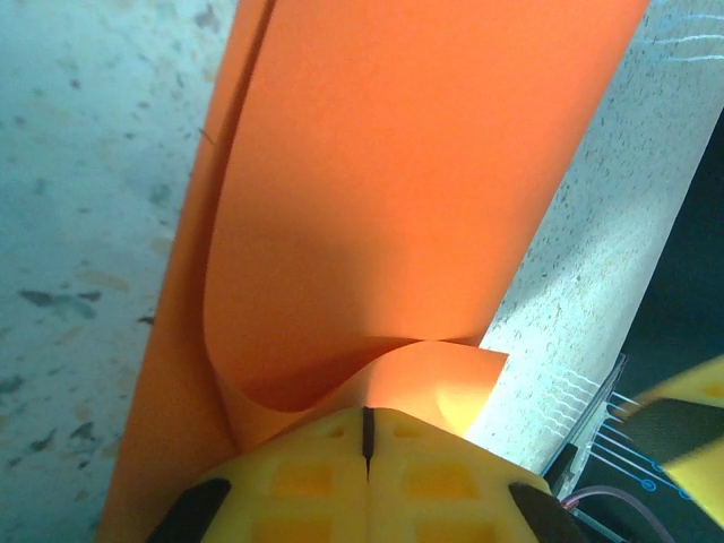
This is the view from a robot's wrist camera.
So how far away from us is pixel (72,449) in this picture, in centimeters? 4.9 centimeters
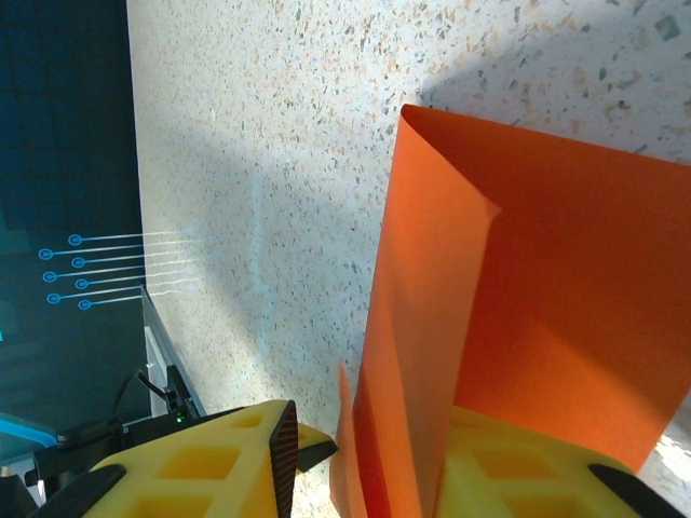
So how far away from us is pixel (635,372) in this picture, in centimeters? 8.3 centimeters
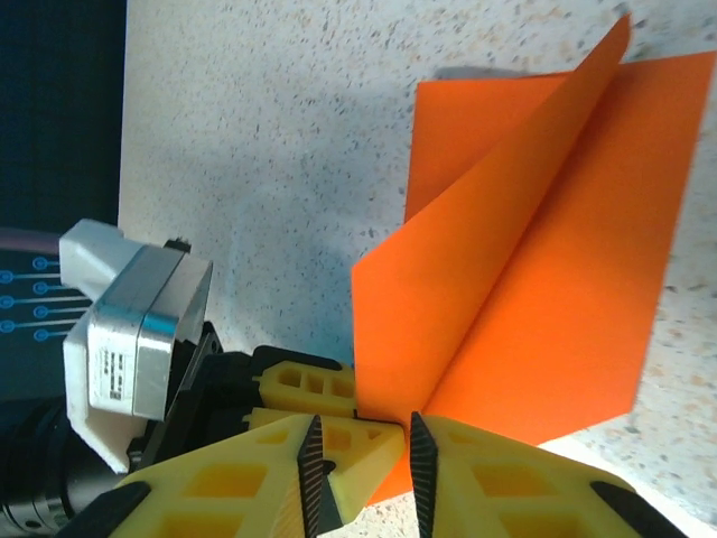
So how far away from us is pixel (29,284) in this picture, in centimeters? 61.2 centimeters
